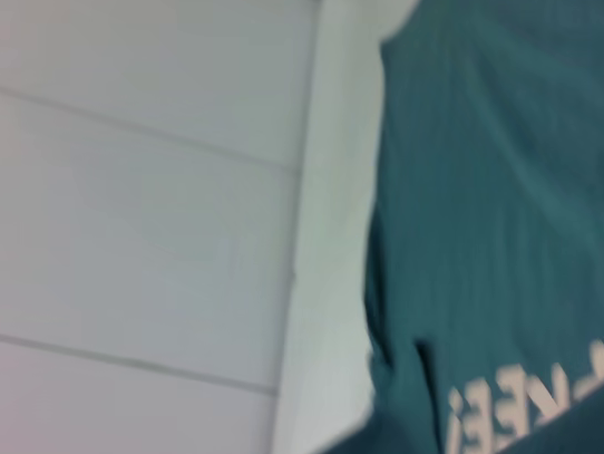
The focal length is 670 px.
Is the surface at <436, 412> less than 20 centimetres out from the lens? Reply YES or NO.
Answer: NO.
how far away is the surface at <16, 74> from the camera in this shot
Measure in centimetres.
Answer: Approximately 110.9 centimetres.
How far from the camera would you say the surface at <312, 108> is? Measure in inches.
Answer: Roughly 48.8 inches.
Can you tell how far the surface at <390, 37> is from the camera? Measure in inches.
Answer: I'd say 32.9 inches.
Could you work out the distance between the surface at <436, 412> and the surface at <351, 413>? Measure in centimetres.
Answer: I'd say 19.7 centimetres.
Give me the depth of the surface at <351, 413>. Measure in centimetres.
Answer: Maybe 70.1 centimetres.
